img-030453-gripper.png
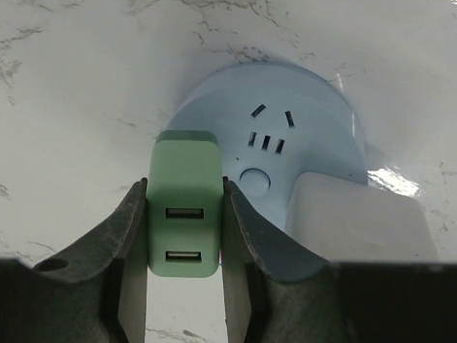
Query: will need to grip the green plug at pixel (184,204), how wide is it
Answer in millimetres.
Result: 24mm
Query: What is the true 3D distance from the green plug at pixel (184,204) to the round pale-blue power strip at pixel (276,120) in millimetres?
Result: 59mm
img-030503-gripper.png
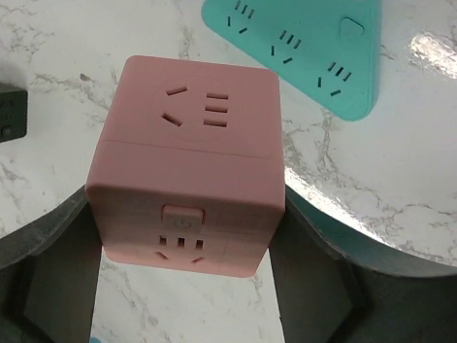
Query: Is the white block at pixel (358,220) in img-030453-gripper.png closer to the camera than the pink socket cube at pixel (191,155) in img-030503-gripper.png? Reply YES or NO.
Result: NO
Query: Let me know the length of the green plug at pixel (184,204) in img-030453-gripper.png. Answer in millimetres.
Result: 54mm
